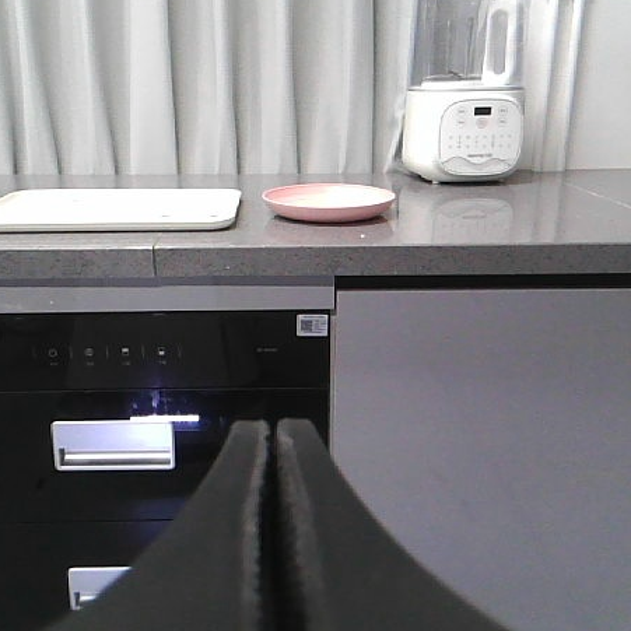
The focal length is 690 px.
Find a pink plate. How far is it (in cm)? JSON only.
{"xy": [350, 207], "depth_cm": 93.8}
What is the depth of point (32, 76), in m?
1.391
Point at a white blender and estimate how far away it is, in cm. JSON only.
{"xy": [462, 135], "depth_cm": 122.3}
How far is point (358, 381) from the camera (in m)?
0.919
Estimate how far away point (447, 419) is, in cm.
93.5
